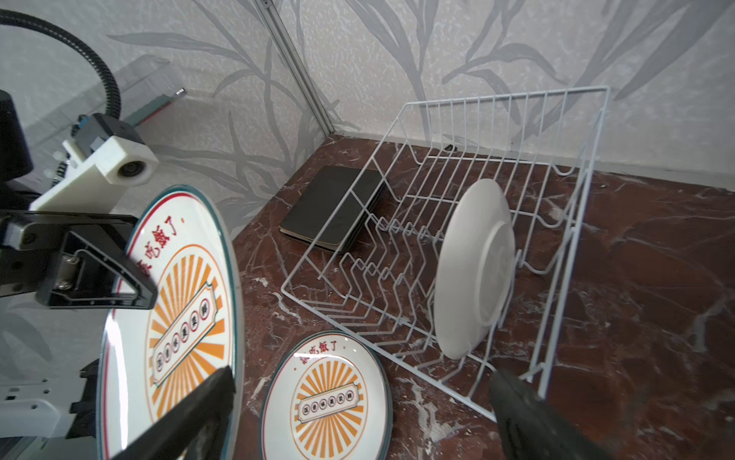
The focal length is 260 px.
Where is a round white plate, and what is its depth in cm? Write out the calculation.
Position in the image: (476, 270)
Edges: (459, 358), (492, 180)
Apparent size = √((492 - 459)² + (358 - 180)²) = 181 px
Real size ≈ 18.8 cm
Depth = focal length × real size / apparent size = 260 × 18.8 / 181 = 27.0 cm
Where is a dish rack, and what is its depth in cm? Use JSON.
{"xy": [524, 139], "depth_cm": 51.5}
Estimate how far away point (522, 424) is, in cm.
7.4
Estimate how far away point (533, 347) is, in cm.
32.8
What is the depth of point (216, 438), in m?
0.083
